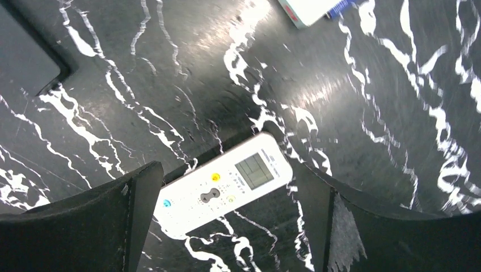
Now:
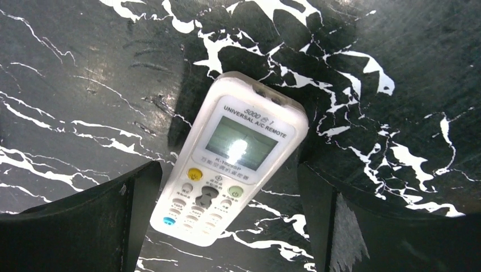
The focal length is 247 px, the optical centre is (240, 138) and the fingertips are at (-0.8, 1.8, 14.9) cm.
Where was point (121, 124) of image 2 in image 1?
[177, 125]
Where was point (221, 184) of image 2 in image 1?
[225, 190]
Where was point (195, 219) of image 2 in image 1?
[187, 209]
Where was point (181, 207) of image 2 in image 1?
[185, 196]
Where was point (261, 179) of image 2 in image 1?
[250, 198]
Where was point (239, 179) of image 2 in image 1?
[239, 191]
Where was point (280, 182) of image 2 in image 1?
[248, 207]
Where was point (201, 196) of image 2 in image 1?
[207, 194]
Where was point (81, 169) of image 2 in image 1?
[114, 138]
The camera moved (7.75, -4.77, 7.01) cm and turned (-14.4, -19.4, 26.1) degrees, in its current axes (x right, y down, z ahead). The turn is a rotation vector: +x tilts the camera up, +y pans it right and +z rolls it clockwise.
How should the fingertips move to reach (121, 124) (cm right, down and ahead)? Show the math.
Same point in image 1: (177, 125)
Lens distortion: small
Corrected for the turn = (177, 125) rotated by (14.4, 19.4, -26.1) degrees = (245, 74)
Parallax in x = 245 - 121 = 124 px
Pixels from centre = 245 - 240 = 5 px
Depth = (focal length * move right - pixels from centre * move ahead) / parallax = (247 * 7.75 - 5 * 7.01) / 124 = (1914.25 - 35.05) / 124 = 1879.2 / 124 = 15.2 cm
Right of the camera = (x - centre x) * depth / focal length = (121 - 240) * 15.2 / 247 = -7.3 cm
Down from the camera = (y - centre y) * depth / focal length = (124 - 138) * 15.2 / 247 = -0.9 cm
Offset = (right, down, depth) - fingertips = (-7.3, -0.9, 15.2) - (-0.8, 1.8, 14.9) = (-6.5, -2.7, 0.3) cm
Would the fingertips close on that exact spot? no
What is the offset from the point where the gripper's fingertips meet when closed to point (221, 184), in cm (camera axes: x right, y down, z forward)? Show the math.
Same point in image 1: (225, 190)
Lens distortion: small
Corrected for the turn = (225, 190) rotated by (14.4, 19.4, -26.1) degrees = (319, 112)
Parallax in x = 319 - 221 = 98 px
Pixels from centre = 319 - 240 = 79 px
Depth = (focal length * move right - pixels from centre * move ahead) / parallax = (247 * 7.75 - 79 * 7.01) / 98 = (1914.25 - 553.79) / 98 = 1360.46 / 98 = 13.9 cm
Right of the camera = (x - centre x) * depth / focal length = (221 - 240) * 13.9 / 247 = -1.1 cm
Down from the camera = (y - centre y) * depth / focal length = (184 - 138) * 13.9 / 247 = 2.6 cm
Offset = (right, down, depth) - fingertips = (-1.1, 2.6, 13.9) - (-0.8, 1.8, 14.9) = (-0.3, 0.8, -1.0) cm
Would the fingertips close on that exact spot? yes
